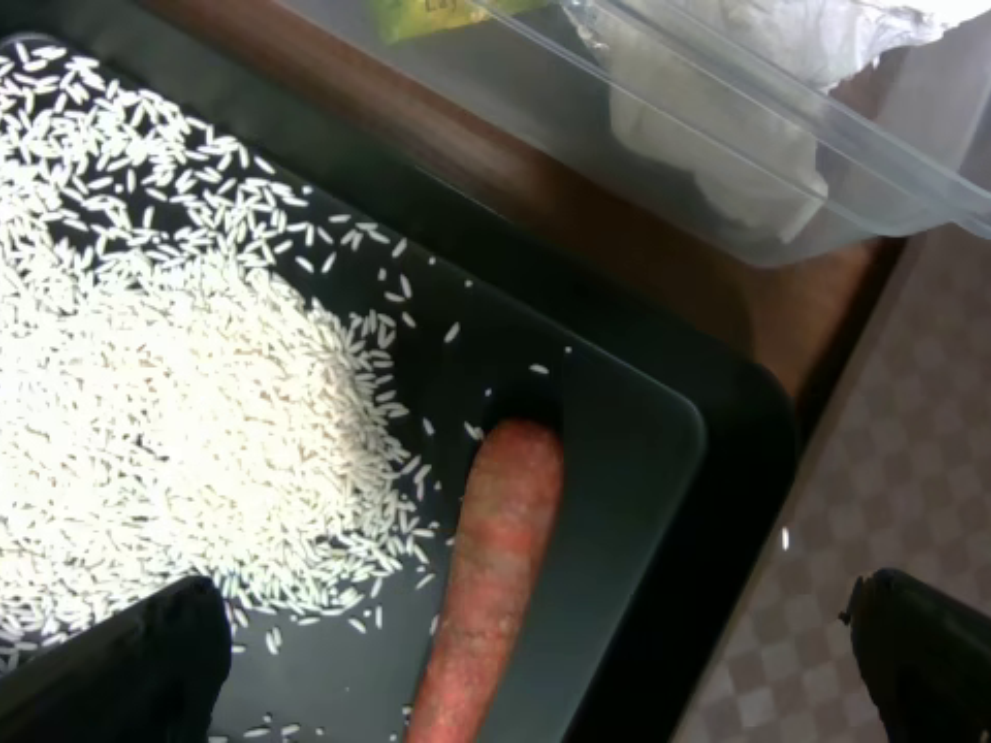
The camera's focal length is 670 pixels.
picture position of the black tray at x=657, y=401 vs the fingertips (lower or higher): Higher.
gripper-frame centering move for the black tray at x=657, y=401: Right by 4.1 cm; down by 3.4 cm.
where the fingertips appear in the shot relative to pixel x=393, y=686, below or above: Above.
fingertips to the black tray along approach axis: 12.5 cm.
